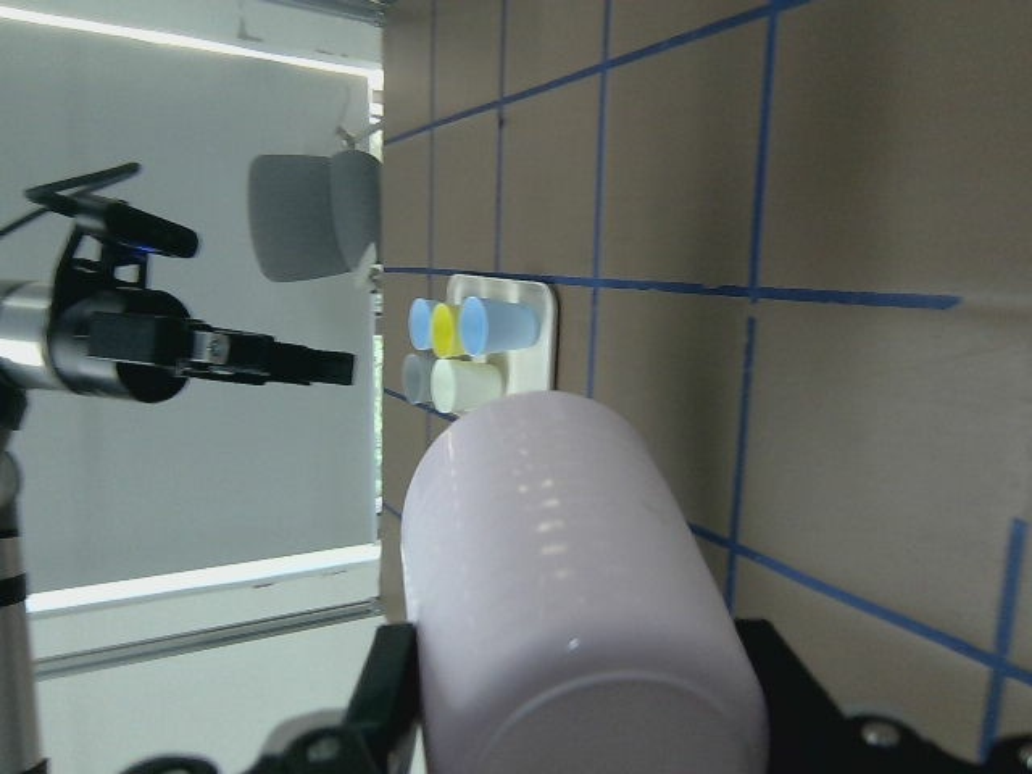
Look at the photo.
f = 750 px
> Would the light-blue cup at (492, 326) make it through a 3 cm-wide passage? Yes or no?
No
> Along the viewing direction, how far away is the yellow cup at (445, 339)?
105.2 cm
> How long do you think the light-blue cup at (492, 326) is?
10.6 cm
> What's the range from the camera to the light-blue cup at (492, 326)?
94.1 cm
